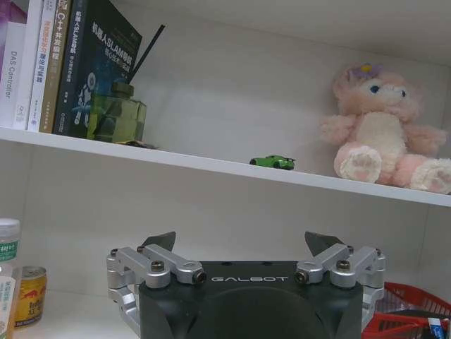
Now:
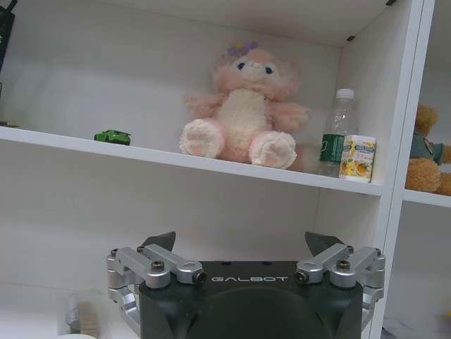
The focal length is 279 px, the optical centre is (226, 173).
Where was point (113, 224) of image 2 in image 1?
[232, 243]
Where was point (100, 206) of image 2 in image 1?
[219, 225]
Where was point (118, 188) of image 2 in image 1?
[237, 207]
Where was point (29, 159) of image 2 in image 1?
[150, 179]
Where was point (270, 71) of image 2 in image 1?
[404, 94]
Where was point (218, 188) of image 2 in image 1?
[333, 205]
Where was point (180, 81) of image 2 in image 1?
[298, 101]
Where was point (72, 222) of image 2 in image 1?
[193, 241]
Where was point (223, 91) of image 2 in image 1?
[355, 113]
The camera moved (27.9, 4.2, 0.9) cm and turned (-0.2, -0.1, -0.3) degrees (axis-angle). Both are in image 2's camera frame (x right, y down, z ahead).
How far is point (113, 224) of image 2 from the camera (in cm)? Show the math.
In image 1: (232, 243)
Lens distortion: small
Without the rotation = (232, 243) rotated by (0.2, 0.1, 0.3) degrees = (232, 242)
Parallax in x = 232 - 113 = 119 px
Pixels from centre = 232 - 226 = 6 px
Depth = (focal length · move right - pixels from centre · move ahead) / parallax = (279 · 27.9 - 6 · 0.9) / 119 = (7784.1 - 5.4) / 119 = 7778.7 / 119 = 65.4 cm
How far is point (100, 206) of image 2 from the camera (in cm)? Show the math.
In image 1: (219, 225)
Lens distortion: small
Without the rotation = (219, 225) rotated by (0.2, 0.1, 0.3) degrees = (219, 224)
Parallax in x = 219 - 100 = 119 px
Pixels from centre = 219 - 226 = -7 px
Depth = (focal length · move right - pixels from centre · move ahead) / parallax = (279 · 27.9 - (-7) · 0.9) / 119 = (7784.1 - (-6.3)) / 119 = 7790.4 / 119 = 65.5 cm
